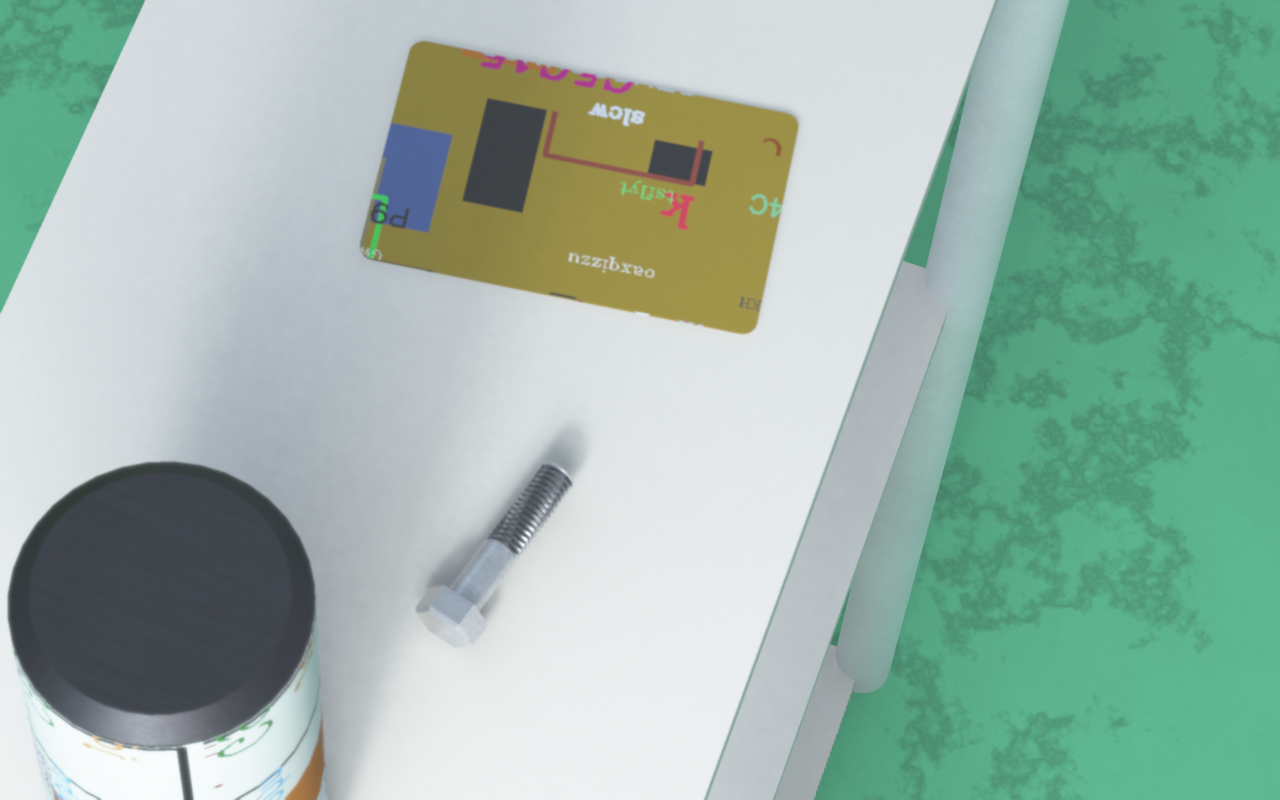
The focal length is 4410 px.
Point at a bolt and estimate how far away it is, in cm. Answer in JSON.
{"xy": [493, 561], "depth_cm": 89.7}
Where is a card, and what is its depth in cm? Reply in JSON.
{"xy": [581, 187], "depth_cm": 94.4}
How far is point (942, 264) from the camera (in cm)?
124.9
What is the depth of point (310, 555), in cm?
90.7
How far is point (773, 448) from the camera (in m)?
0.922
